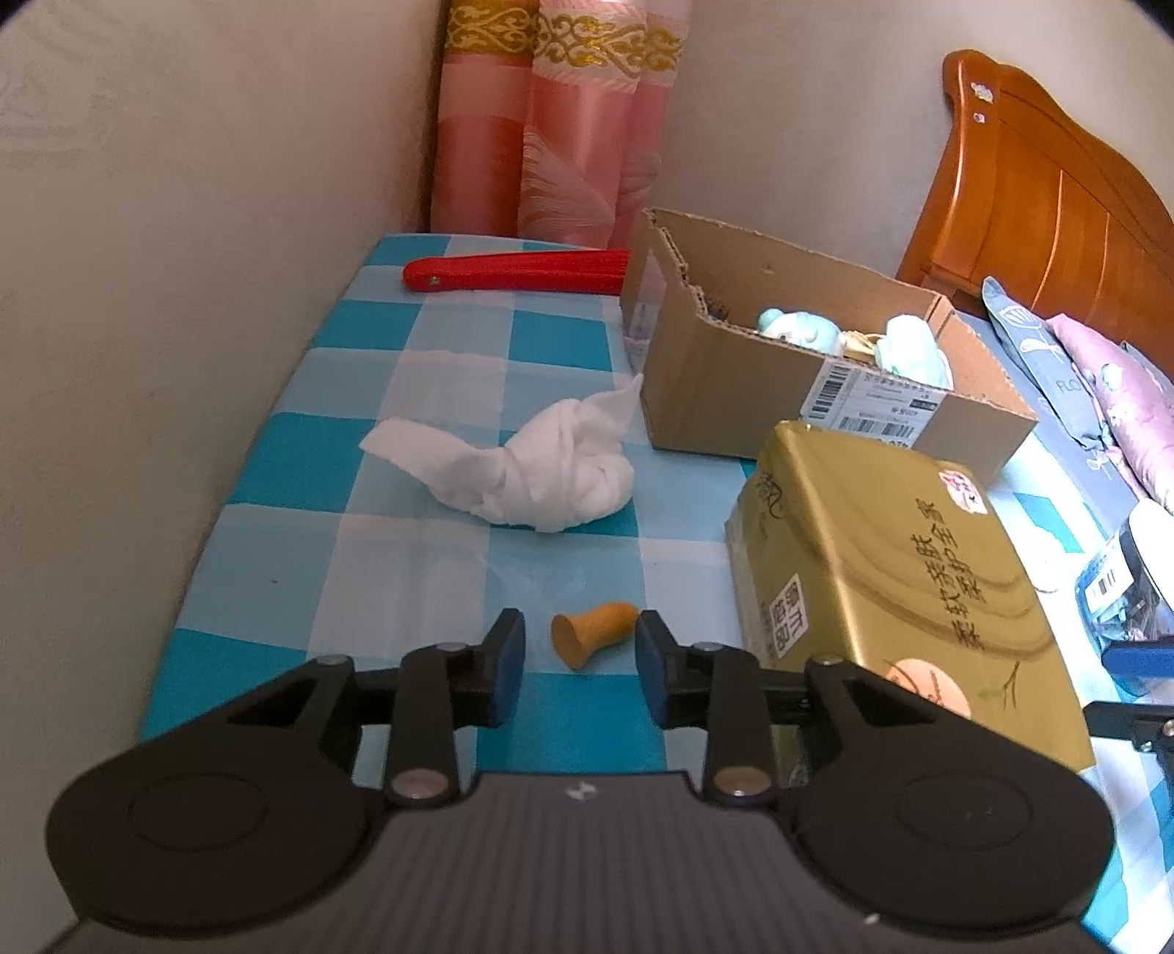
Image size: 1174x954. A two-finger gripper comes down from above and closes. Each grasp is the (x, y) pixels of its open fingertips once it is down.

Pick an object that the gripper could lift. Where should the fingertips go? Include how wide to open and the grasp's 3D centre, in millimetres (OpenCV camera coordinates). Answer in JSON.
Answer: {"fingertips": [[493, 428], [563, 584]], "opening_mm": 79, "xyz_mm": [-20, 2, 197]}

